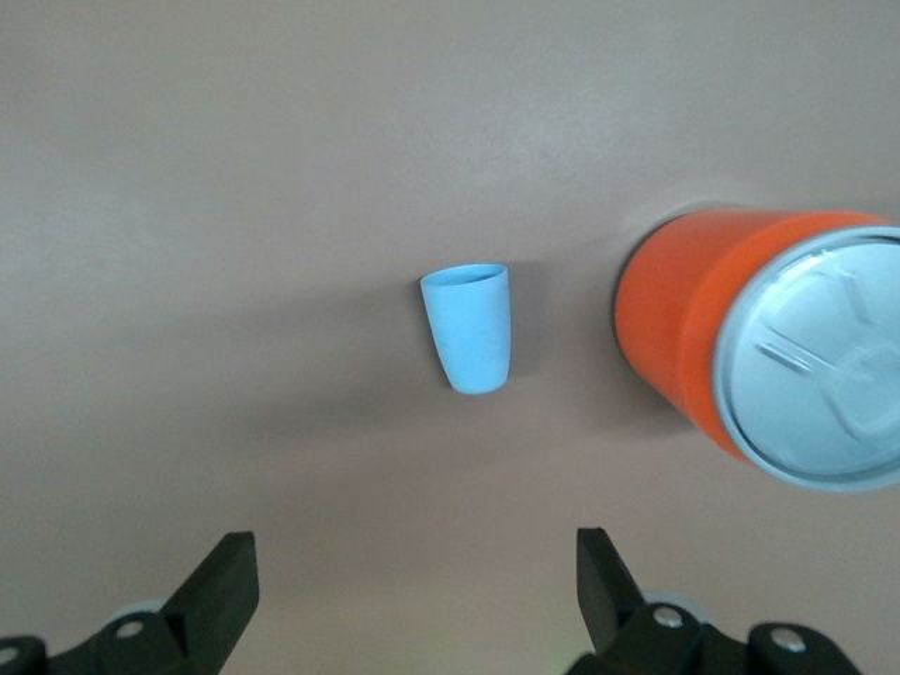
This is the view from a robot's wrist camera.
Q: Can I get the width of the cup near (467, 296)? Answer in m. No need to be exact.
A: 0.07
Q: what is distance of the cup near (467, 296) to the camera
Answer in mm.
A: 444
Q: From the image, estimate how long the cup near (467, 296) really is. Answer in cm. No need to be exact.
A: 12
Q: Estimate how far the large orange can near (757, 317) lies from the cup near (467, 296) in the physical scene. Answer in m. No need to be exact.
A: 0.21
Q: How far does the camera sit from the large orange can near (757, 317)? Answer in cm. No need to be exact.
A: 32
